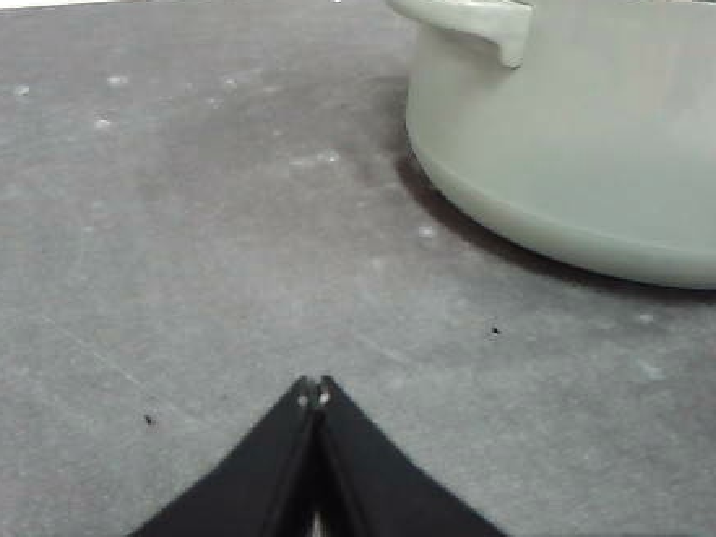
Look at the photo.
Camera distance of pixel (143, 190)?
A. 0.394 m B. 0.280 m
A.
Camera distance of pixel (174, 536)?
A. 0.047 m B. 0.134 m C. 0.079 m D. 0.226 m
C.
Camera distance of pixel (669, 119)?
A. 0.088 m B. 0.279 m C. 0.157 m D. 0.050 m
B.
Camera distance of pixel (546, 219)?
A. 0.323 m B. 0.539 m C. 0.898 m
A.
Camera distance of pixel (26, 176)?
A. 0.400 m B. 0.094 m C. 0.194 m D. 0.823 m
A.
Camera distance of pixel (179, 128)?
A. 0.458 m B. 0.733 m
A.
